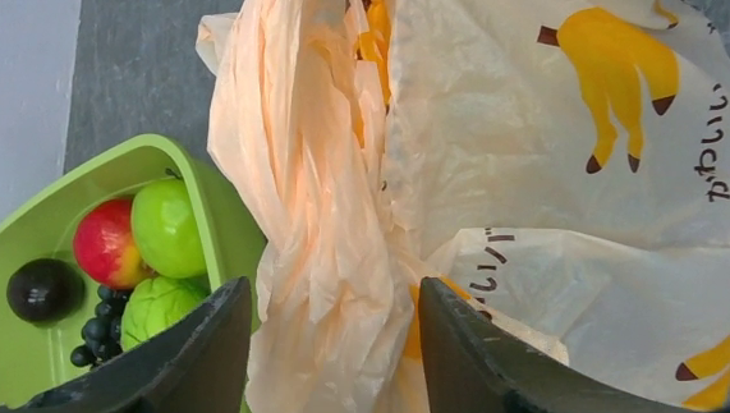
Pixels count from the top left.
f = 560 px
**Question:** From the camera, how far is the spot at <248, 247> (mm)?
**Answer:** Approximately 372 mm

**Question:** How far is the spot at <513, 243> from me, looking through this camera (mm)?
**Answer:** Approximately 173 mm

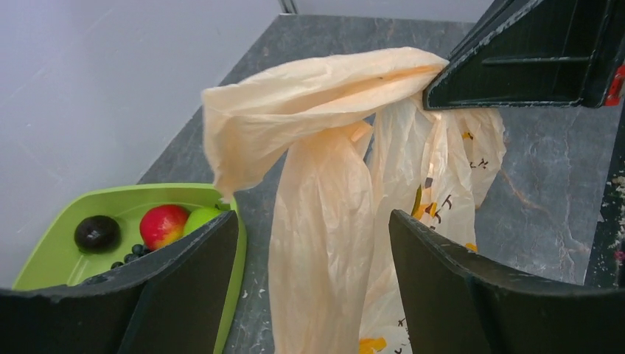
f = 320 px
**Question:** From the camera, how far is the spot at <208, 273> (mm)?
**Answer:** Approximately 110 mm

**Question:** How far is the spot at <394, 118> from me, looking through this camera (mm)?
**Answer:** Approximately 179 mm

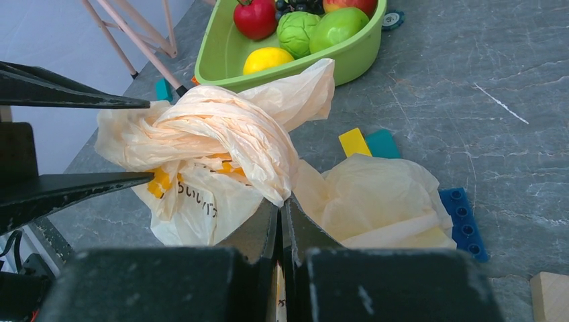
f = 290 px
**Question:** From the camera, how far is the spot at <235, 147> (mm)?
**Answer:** Approximately 140 mm

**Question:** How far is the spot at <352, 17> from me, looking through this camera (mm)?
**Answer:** Approximately 337 mm

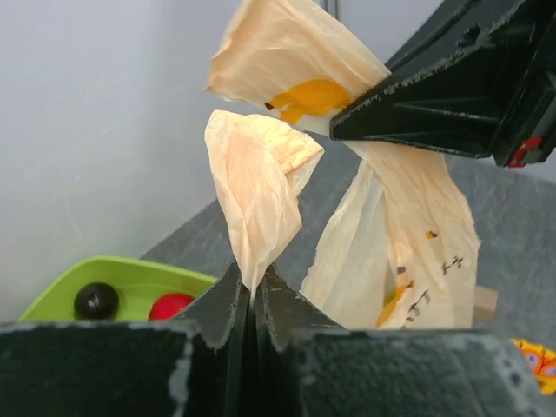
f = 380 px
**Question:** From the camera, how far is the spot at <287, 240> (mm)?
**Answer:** Approximately 110 mm

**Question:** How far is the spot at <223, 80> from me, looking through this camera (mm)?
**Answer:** Approximately 173 mm

